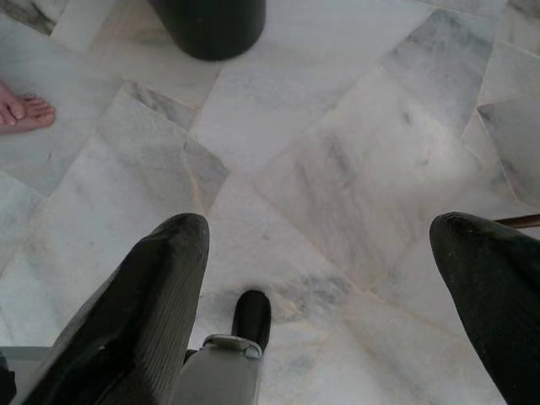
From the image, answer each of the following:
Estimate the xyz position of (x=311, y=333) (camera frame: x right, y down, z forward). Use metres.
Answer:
(0.081, 0.258, 0.662)

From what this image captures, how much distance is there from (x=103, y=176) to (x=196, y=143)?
21.4cm

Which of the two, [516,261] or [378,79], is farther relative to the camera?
[378,79]

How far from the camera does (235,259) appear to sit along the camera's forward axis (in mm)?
692

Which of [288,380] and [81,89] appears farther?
[81,89]

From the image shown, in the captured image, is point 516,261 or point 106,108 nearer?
point 516,261

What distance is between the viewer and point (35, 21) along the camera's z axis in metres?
0.847

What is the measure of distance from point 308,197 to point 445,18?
20.34 inches

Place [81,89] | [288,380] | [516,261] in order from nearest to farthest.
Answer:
[516,261], [288,380], [81,89]

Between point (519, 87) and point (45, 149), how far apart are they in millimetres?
1052

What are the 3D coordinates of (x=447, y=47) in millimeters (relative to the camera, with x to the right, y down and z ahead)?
(395, -338, 758)

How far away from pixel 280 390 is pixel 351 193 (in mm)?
406

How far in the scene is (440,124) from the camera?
0.733 metres

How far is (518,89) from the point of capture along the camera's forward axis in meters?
0.737

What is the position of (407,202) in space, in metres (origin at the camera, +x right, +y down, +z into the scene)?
(0.286, 0.006, 0.708)

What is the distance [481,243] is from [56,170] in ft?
2.807

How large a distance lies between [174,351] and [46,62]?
979mm

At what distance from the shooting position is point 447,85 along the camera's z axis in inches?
29.35

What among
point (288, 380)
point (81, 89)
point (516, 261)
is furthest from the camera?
point (81, 89)

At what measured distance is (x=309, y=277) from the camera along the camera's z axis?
682mm

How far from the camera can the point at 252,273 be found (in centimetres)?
68.5

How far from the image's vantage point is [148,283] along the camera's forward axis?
0.062 m

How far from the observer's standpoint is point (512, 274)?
65 mm
